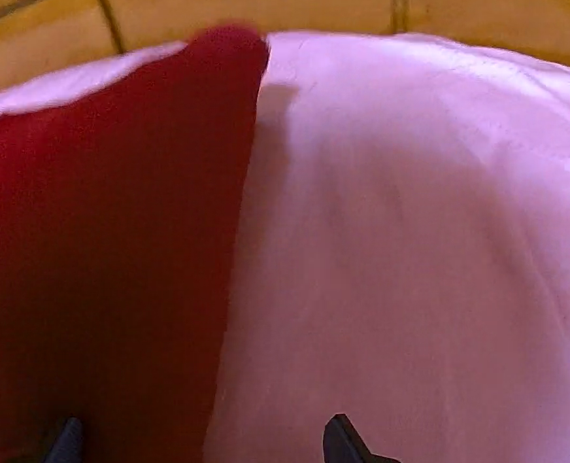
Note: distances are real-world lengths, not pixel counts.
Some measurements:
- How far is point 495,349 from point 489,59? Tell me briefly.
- About 34.3 cm apart.
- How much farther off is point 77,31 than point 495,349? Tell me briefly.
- Point 77,31 is farther by 35.2 cm.
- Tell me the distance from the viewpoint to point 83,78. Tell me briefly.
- That's 42.4 cm.
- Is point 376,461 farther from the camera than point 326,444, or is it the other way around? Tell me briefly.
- Point 326,444 is the farther one.
